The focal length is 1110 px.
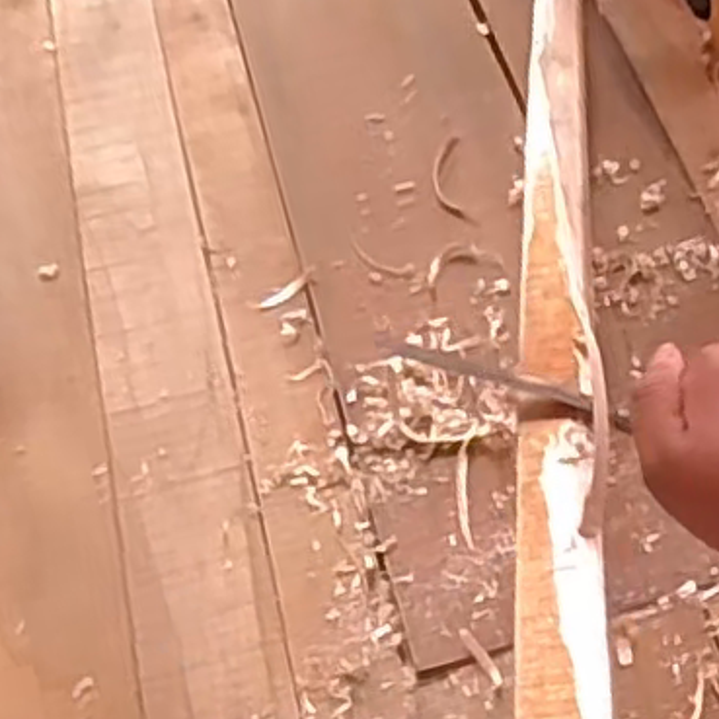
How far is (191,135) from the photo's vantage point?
37.32 inches

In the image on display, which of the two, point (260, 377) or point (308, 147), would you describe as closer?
point (260, 377)

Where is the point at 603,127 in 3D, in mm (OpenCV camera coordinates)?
(187, -174, 861)

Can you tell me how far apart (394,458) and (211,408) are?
0.137 m

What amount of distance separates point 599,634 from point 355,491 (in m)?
0.338

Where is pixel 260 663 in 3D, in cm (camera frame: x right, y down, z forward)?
(-5.7, 17.8, 64.8)

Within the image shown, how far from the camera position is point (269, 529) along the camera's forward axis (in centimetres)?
70.4

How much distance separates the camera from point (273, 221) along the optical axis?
2.866 feet

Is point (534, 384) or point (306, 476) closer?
point (534, 384)

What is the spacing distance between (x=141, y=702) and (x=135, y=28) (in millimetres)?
608

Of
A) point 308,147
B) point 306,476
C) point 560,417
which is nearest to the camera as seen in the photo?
point 560,417

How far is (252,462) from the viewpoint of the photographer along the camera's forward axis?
736mm

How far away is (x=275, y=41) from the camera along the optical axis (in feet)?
3.270

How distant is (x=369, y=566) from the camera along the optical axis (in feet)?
2.201

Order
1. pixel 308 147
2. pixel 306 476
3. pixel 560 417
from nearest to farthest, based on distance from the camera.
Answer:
pixel 560 417 → pixel 306 476 → pixel 308 147

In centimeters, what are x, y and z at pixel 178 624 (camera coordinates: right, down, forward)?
(-10.6, 16.0, 67.5)

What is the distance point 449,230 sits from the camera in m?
0.821

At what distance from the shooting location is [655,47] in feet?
3.001

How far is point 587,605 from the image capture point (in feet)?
1.275

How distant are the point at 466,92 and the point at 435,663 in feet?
1.561

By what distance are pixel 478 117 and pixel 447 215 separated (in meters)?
0.099

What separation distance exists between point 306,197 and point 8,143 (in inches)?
9.74
